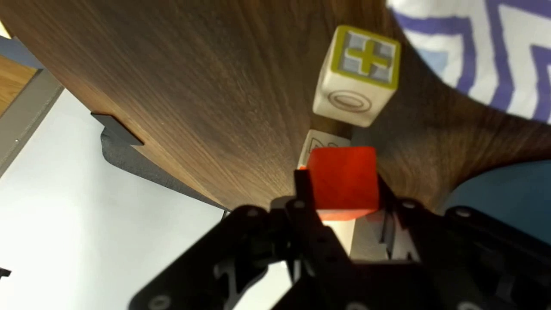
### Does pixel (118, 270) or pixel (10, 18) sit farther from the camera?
Pixel (118, 270).

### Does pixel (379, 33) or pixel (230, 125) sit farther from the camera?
Pixel (230, 125).

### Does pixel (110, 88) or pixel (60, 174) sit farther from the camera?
Pixel (60, 174).

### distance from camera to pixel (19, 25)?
21.0 cm.

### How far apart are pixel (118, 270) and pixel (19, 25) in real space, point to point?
134.8 cm.

